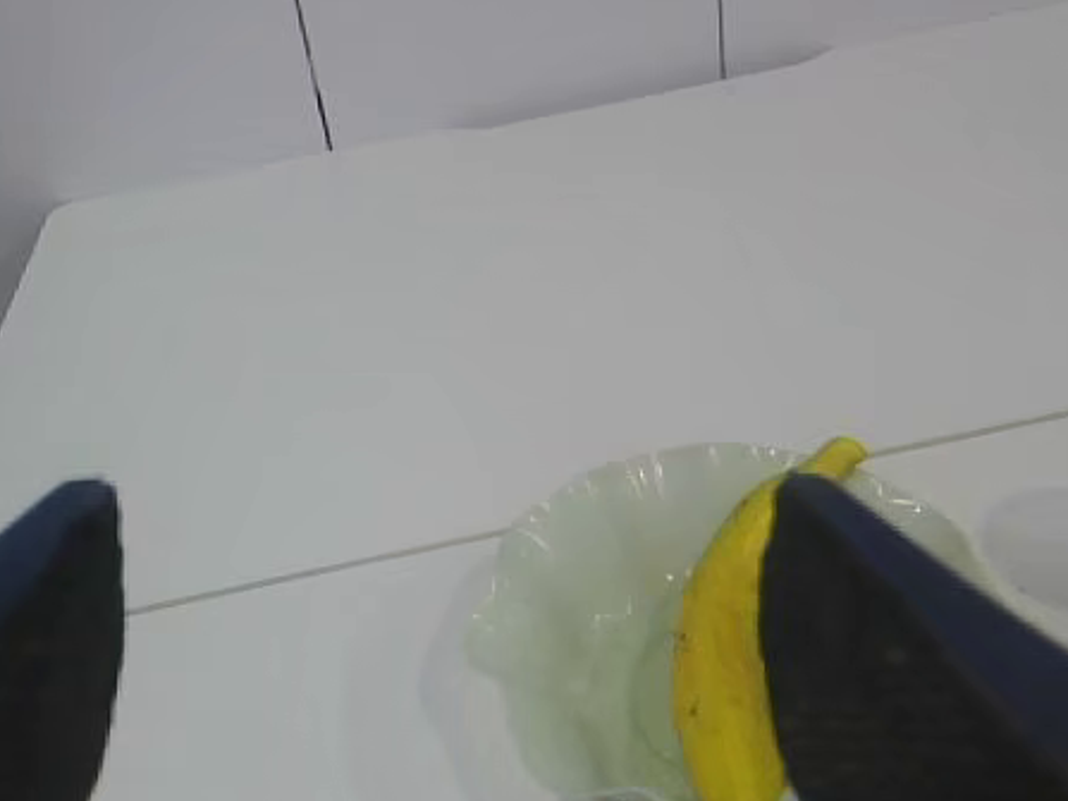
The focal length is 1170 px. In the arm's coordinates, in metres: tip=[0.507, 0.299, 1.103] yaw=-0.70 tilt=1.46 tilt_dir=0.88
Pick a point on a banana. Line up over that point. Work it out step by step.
Banana: at (720, 701)
Spot straight below the gripper: below the image
Gap right in the image ≈ 0.078 m
Gap up in the image ≈ 0.232 m
Image right, in the arm's axes = (cos(yaw), sin(yaw)) = (cos(-0.70), sin(-0.70)) = (0.765, -0.644)
Image up, in the arm's axes = (-sin(yaw), cos(yaw)) = (0.644, 0.765)
Move = gap right * image right + gap up * image up = 0.078 * (0.765, -0.644) + 0.232 * (0.644, 0.765) = (0.209, 0.127) m
Target = tip + move = (0.507, 0.299) + (0.209, 0.127) = (0.716, 0.426) m
Distance to move = sqrt(0.209^2 + 0.127^2) = 0.245 m
Already lined up (within 0.02 m)? 0.245 >= 0.02, so no
